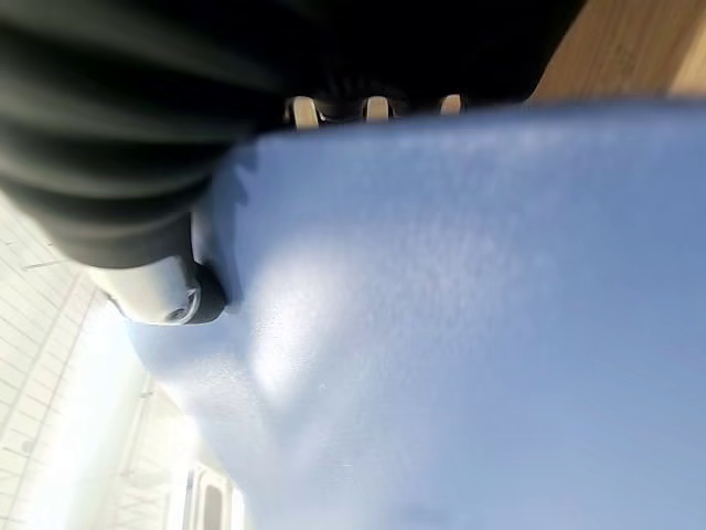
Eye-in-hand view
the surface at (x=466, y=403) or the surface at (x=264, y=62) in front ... The surface at (x=264, y=62).
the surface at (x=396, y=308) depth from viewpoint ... 10 cm.
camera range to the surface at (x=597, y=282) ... 8 cm.
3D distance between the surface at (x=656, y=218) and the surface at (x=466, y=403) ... 7 cm.
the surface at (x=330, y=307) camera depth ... 11 cm.
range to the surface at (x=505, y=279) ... 9 cm.
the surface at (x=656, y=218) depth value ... 7 cm.
